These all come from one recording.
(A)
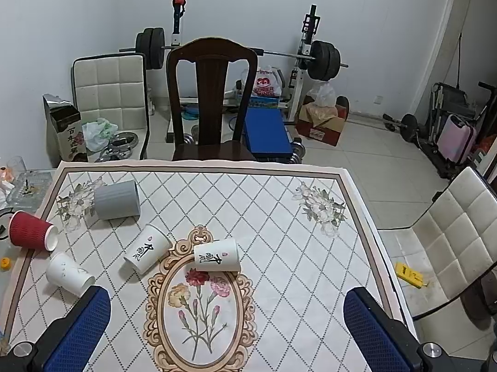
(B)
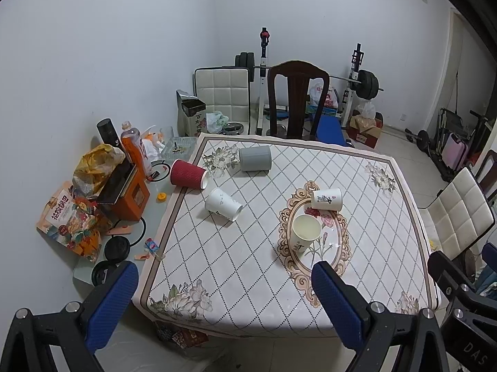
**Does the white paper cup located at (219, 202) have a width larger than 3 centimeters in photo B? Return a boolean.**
true

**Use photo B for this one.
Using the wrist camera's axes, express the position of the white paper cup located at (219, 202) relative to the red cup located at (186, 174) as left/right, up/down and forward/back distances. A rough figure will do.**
right: 10 centimeters, down: 9 centimeters, back: 7 centimeters

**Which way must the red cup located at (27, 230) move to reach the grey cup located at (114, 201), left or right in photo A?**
right

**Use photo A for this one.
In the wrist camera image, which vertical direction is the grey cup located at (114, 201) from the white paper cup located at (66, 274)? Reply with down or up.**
up

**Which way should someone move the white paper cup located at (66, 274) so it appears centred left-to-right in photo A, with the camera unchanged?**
right

